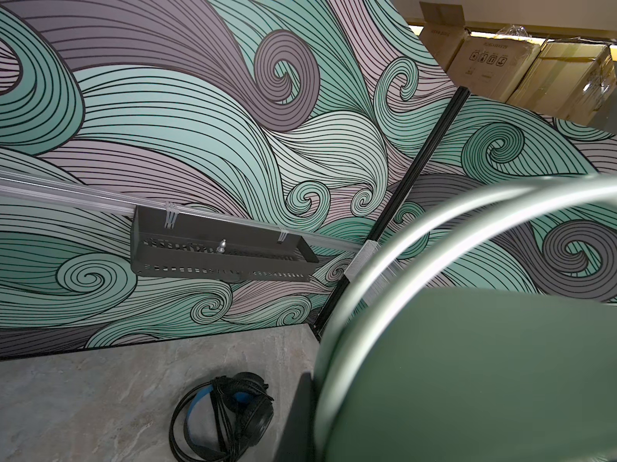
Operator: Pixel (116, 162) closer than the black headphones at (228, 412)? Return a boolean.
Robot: true
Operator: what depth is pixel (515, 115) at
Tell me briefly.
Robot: That's 68.4 cm.
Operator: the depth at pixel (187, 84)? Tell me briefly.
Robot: 47.5 cm, roughly.
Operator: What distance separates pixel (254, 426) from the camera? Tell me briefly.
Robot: Close to 57.8 cm.
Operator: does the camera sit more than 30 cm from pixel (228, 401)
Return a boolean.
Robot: true
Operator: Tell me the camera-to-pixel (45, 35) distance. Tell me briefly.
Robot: It's roughly 37.4 cm from the lens.
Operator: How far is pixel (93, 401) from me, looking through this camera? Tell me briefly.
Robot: 55.6 cm.
